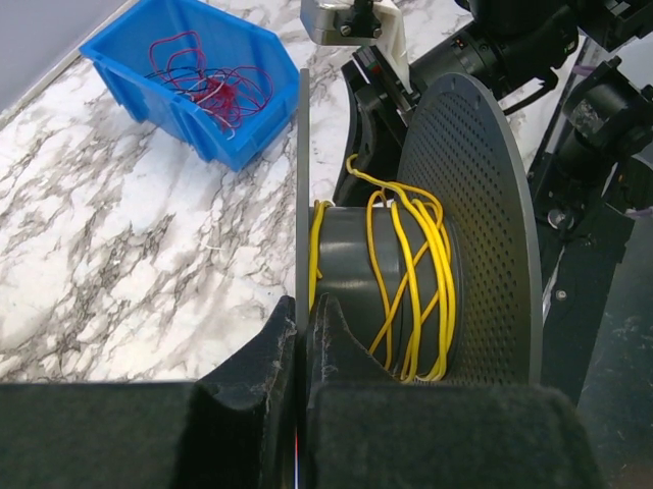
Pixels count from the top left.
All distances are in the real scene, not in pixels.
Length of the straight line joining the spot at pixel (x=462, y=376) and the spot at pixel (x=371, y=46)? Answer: about 8.7in
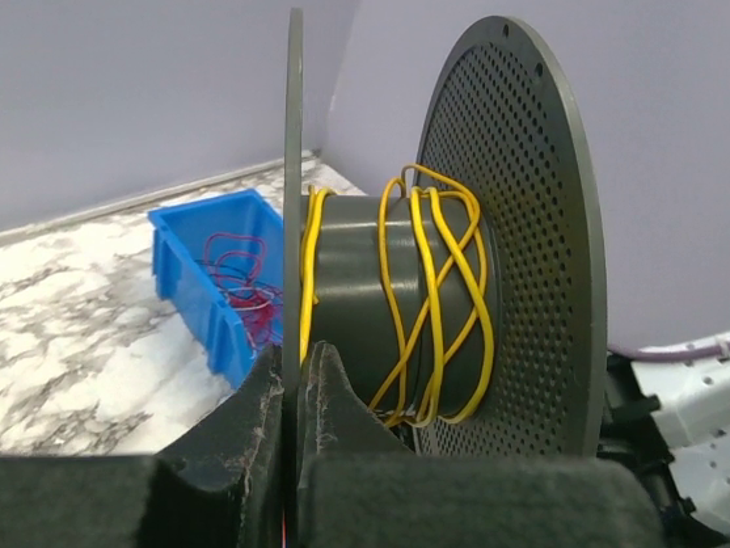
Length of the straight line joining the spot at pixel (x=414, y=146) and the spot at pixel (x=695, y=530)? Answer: about 27.1in
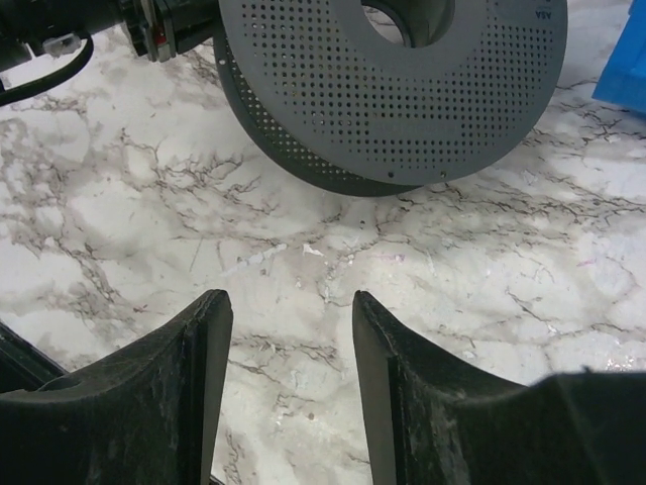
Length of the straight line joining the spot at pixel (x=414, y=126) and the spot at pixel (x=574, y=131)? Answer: about 5.2in
